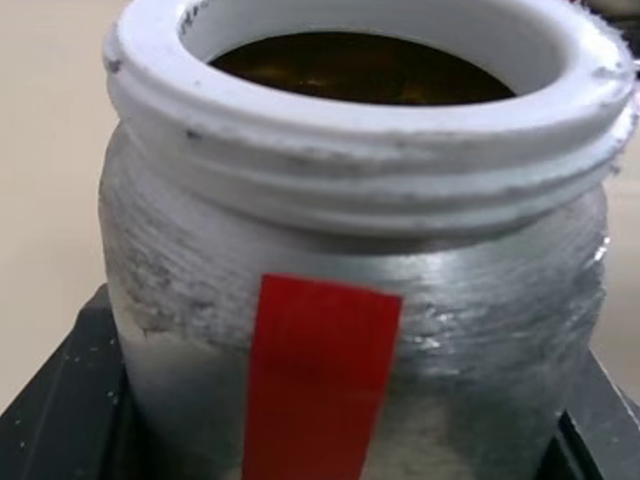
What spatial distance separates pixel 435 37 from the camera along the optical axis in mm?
68

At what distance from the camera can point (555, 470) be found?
6.5cm

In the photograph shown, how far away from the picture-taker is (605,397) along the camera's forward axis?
68mm

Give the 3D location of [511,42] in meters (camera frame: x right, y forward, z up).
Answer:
(0.017, 0.064, 0.018)

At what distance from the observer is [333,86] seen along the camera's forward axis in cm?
7.1

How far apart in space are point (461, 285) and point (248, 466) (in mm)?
24

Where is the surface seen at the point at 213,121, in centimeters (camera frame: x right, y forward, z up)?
(-0.8, 5.0, 0.9)

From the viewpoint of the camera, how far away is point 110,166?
2.35 inches

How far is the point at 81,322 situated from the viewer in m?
0.072

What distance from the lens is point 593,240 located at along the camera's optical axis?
6.0 centimetres

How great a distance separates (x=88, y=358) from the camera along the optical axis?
67mm

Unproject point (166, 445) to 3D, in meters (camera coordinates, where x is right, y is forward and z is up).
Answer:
(-0.014, 0.063, -0.019)

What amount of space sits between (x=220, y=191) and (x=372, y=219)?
11mm

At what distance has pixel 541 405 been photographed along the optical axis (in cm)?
6.0

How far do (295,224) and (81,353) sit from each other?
0.031m

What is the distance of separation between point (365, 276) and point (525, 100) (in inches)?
0.72
